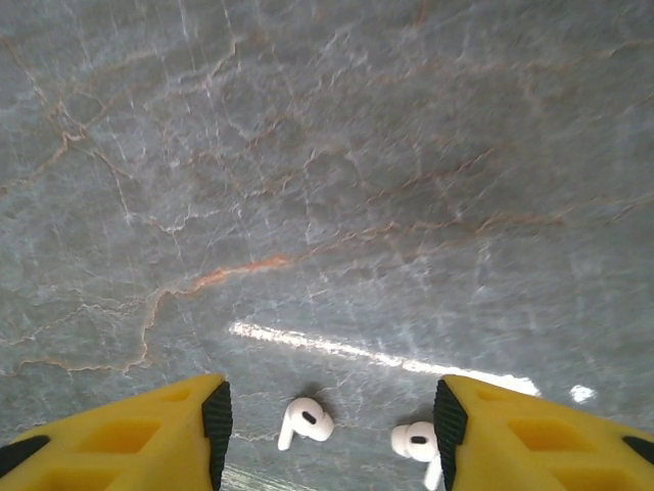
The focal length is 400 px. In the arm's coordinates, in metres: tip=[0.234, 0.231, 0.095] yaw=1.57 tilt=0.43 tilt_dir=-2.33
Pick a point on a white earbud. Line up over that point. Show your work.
White earbud: at (305, 418)
Spot straight below the gripper: (392, 296)
Gap right in the picture ≈ -0.036 m
Gap up in the picture ≈ -0.057 m
Picture right, in the arm's axes = (cos(yaw), sin(yaw)) = (cos(1.57), sin(1.57)) = (0.001, 1.000)
Picture up, in the arm's axes = (-sin(yaw), cos(yaw)) = (-1.000, 0.001)
Move = gap right × picture right + gap up × picture up = -0.036 × (0.001, 1.000) + (-0.057) × (-1.000, 0.001) = (0.057, -0.036) m
Target = tip + move = (0.234, 0.231) + (0.057, -0.036) = (0.291, 0.195) m
Distance to move = √(0.057² + (-0.036)²) = 0.067 m
Already lined up (within 0.02 m)? 0.067 ≥ 0.02, so no
